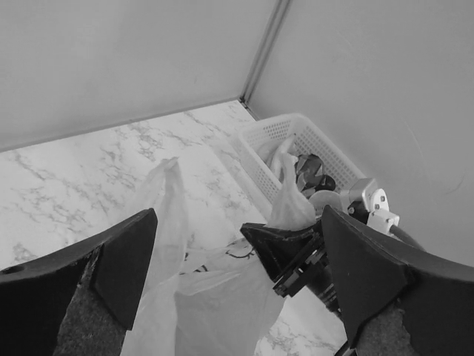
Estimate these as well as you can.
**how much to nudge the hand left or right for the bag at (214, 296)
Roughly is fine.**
Left by 34 mm

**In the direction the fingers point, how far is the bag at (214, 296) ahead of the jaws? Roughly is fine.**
44 mm

